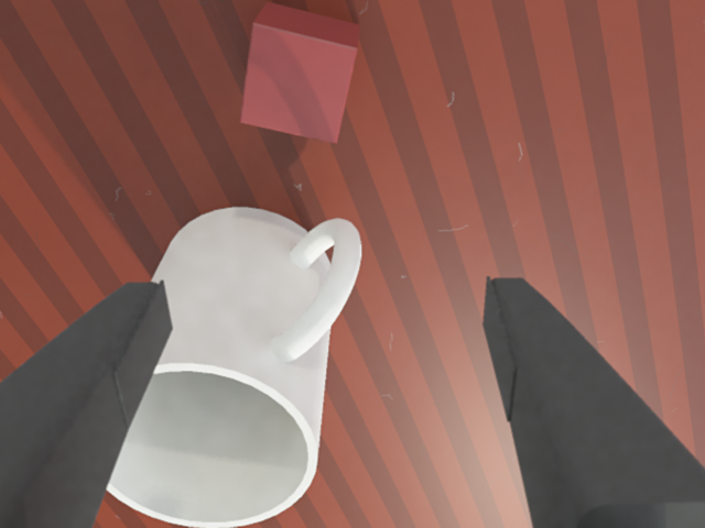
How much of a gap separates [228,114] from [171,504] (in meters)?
0.153

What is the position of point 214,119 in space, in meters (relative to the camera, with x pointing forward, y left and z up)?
(0.280, 0.056, 0.059)

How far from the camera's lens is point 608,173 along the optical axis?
0.286 metres

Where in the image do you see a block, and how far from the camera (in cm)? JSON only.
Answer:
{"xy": [299, 72], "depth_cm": 23.3}

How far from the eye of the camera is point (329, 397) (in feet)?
1.183

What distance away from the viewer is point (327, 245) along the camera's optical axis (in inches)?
10.83

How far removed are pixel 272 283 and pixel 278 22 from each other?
94 mm

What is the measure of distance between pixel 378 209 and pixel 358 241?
0.057 metres

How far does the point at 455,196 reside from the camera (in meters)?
0.295

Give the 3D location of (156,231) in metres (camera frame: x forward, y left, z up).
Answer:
(0.309, 0.088, 0.015)

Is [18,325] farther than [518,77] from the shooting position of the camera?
Yes

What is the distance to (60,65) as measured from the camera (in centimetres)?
27.1

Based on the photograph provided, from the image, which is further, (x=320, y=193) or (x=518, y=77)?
(x=320, y=193)

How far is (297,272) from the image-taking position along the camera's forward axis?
27.7 cm

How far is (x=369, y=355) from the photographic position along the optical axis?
34.4 centimetres

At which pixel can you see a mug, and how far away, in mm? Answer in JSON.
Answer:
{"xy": [235, 330], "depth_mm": 230}

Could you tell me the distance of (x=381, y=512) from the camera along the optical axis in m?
0.409

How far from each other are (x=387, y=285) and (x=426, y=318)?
0.028 meters

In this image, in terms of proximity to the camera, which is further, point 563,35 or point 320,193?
point 320,193
